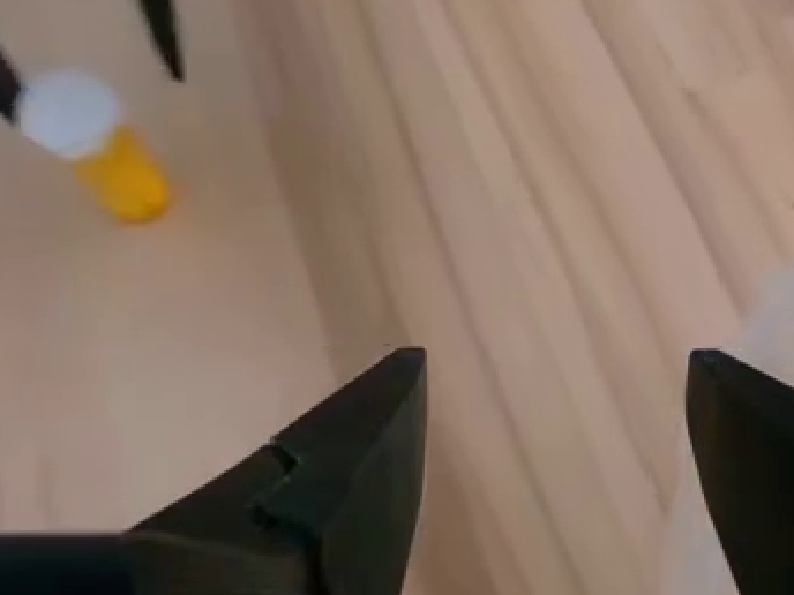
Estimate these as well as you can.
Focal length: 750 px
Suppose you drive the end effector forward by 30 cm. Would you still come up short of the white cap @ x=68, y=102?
No
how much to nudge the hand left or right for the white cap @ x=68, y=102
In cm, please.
13.9 cm to the left
